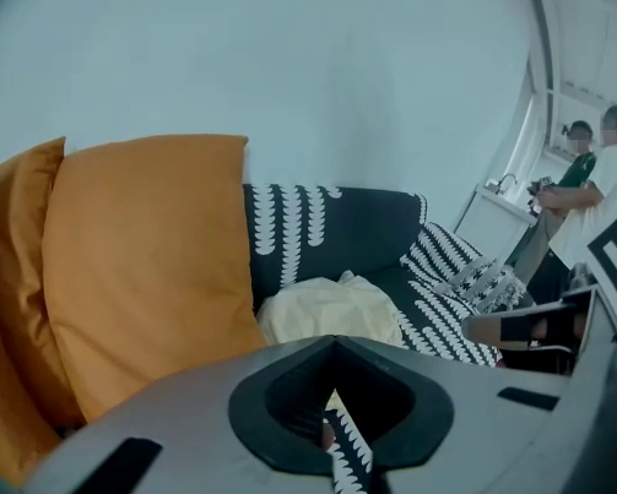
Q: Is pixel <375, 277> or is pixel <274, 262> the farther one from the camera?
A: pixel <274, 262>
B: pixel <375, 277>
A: B: pixel <375, 277>
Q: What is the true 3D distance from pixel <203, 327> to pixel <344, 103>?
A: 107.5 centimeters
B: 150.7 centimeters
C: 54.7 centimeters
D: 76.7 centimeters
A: C: 54.7 centimeters
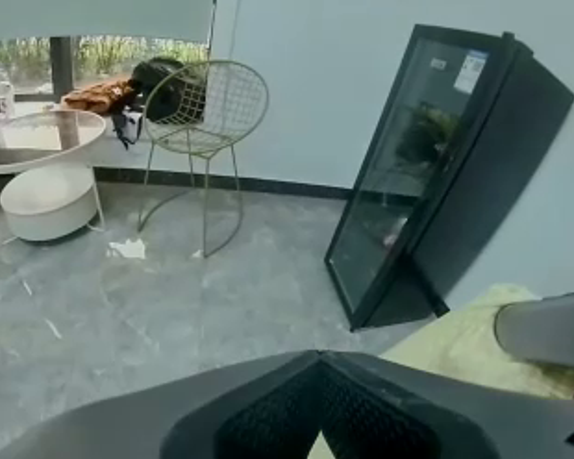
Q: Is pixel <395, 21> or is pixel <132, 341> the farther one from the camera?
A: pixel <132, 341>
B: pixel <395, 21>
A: B: pixel <395, 21>
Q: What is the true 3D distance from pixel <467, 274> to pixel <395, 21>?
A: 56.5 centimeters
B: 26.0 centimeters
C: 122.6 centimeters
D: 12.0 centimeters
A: C: 122.6 centimeters
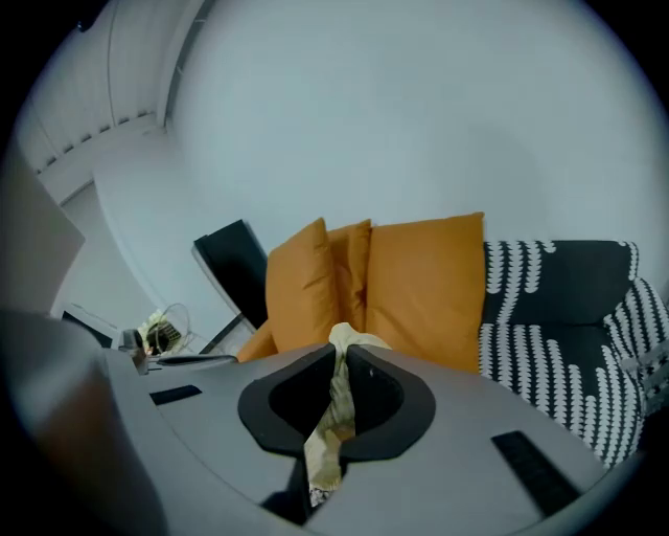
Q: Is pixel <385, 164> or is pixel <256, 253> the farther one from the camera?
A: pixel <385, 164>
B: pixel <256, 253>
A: B: pixel <256, 253>
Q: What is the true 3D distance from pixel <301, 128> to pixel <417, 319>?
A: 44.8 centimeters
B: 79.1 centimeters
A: B: 79.1 centimeters
